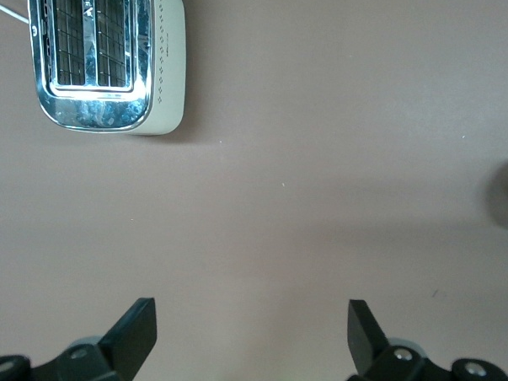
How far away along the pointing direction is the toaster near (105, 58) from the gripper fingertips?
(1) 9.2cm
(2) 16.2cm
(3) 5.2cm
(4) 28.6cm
(4)
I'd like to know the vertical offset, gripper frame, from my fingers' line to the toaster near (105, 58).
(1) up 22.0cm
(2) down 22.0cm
(1)
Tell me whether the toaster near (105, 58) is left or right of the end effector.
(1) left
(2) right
(1)
